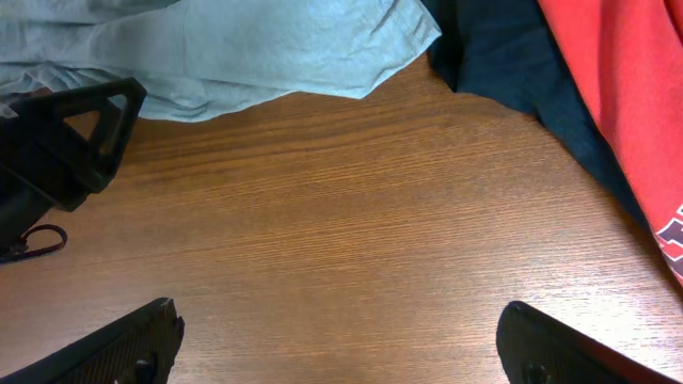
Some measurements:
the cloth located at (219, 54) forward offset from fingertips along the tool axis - 23 centimetres
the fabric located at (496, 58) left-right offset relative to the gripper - 11 centimetres right
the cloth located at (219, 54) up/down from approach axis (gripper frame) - 6 centimetres up
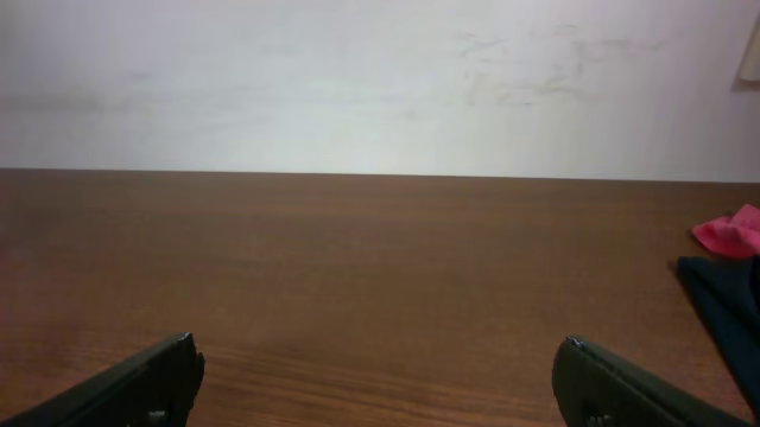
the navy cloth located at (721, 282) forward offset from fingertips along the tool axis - 21 centimetres
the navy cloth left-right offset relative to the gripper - 31 centimetres right
